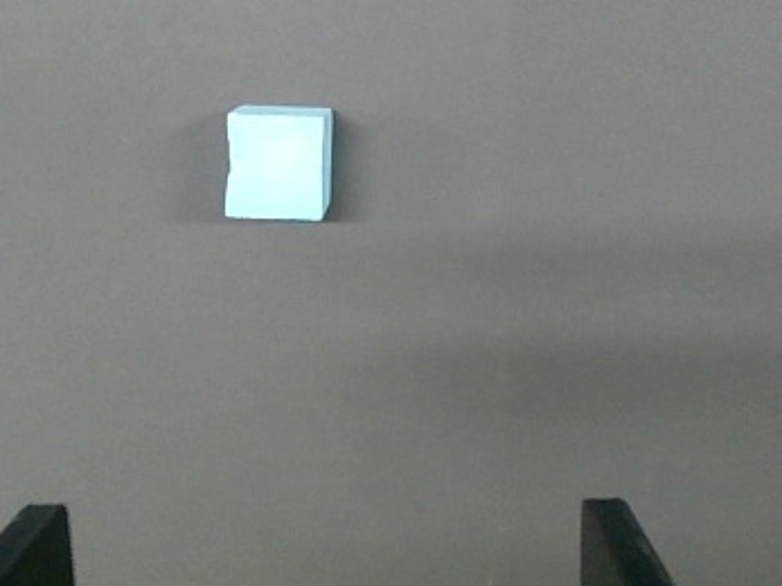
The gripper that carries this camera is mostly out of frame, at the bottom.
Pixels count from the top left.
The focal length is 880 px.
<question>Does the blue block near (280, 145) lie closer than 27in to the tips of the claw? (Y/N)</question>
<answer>Y</answer>
